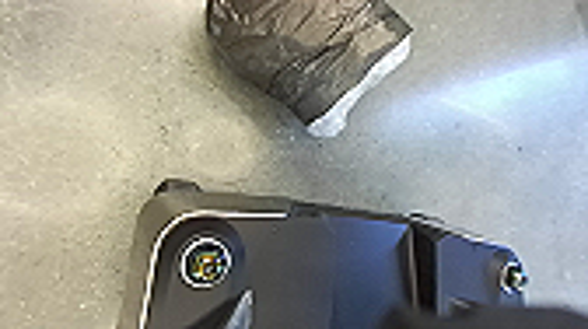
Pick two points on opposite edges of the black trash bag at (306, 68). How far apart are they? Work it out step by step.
Real span ≈ 28.1 cm
Edge pixels: (232, 68), (393, 68)
Span in pixels = 393 - 232 = 161 px
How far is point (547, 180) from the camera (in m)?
1.186
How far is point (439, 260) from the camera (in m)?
0.519
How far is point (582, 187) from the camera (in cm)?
129.0
